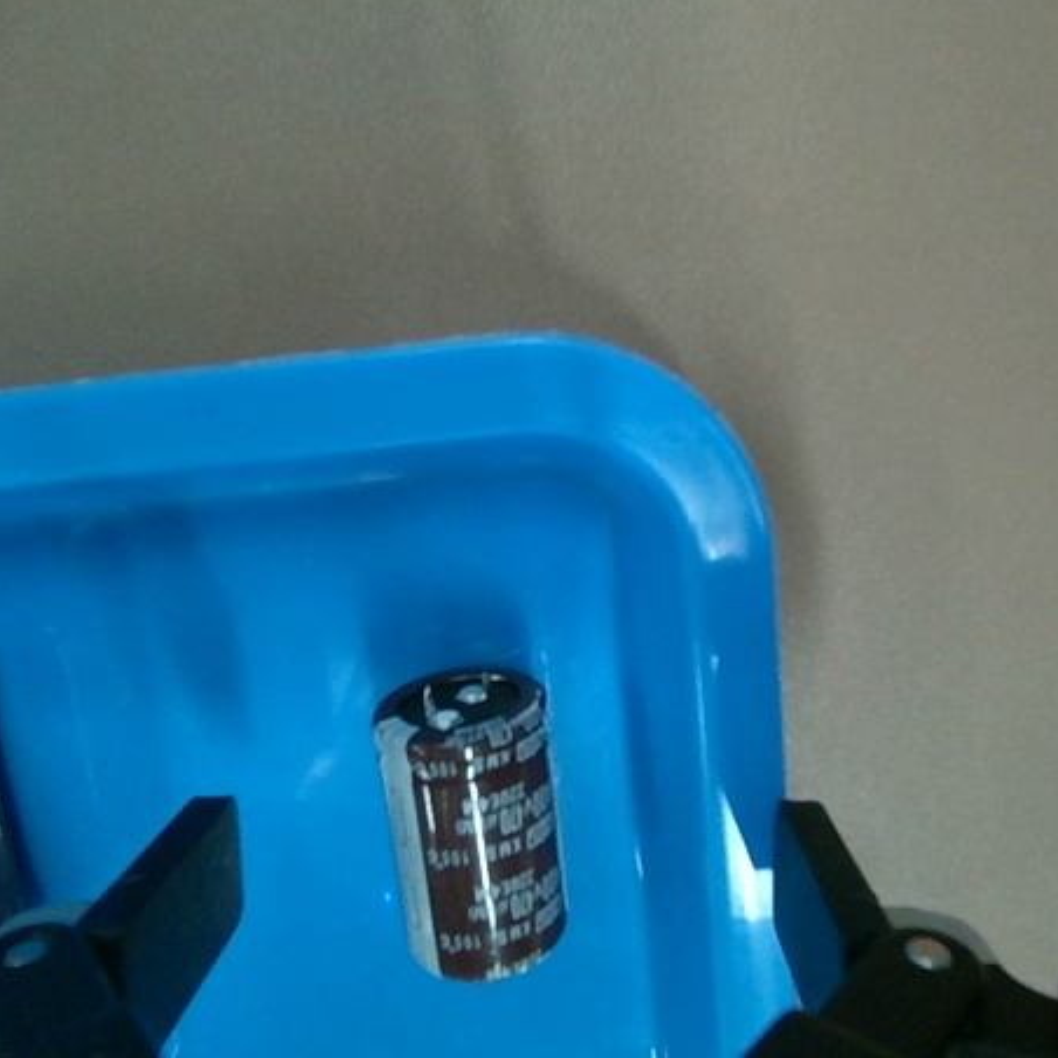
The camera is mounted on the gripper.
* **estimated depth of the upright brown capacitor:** 146 mm
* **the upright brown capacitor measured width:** 27 mm
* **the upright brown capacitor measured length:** 53 mm
